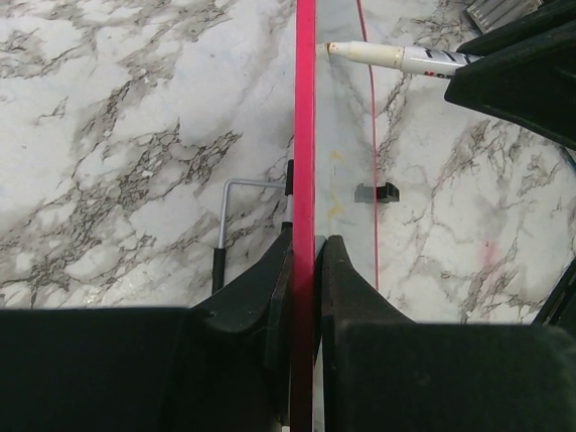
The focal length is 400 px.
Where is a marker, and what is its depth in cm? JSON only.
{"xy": [421, 60], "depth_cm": 14.8}
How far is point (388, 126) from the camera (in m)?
0.436
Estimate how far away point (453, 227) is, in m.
0.445
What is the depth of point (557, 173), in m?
0.515
